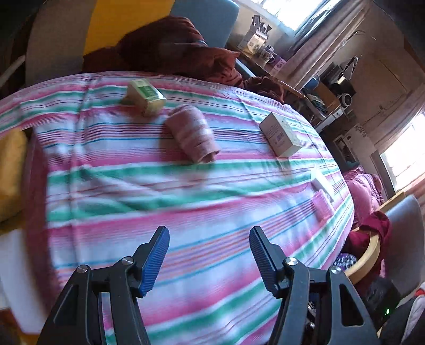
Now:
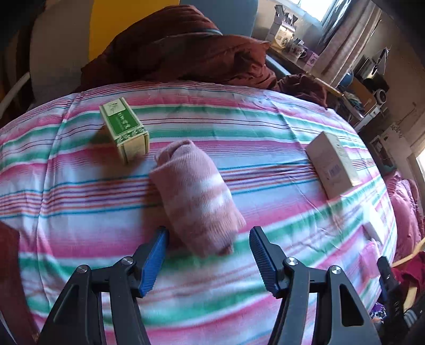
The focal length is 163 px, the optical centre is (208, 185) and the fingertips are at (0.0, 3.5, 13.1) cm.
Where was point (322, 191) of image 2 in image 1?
[272, 151]
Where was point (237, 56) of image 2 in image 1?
[216, 61]
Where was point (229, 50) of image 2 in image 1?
[211, 57]
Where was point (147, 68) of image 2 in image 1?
[146, 64]
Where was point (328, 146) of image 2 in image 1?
[275, 121]
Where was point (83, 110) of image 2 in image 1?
[106, 84]
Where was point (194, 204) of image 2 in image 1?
[194, 130]
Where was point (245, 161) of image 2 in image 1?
[217, 125]
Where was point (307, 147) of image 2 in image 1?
[260, 124]
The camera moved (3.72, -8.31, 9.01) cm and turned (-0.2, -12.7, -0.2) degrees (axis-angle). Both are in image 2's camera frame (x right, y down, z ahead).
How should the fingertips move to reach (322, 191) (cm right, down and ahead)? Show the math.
In image 1: (272, 151)
Lens distortion: too large to triangulate
Estimated depth ≈ 20.0 cm
Right of the camera ≈ 16.9 cm
Down from the camera ≈ 0.9 cm
From the fingertips = (right, down, depth) - fingertips = (16.9, 0.9, 20.0) - (0.0, 3.5, 13.1) = (16.9, -2.6, 6.9) cm
Is that point where the fingertips would close? no
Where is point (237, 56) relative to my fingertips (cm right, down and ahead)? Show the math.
In image 1: (216, 61)
Lens distortion: too large to triangulate
Estimated depth ≈ 18.6 cm
Right of the camera ≈ 4.4 cm
Down from the camera ≈ -19.5 cm
From the fingertips = (right, down, depth) - fingertips = (4.4, -19.5, 18.6) - (0.0, 3.5, 13.1) = (4.4, -23.0, 5.5) cm
Is that point where the fingertips would close? no
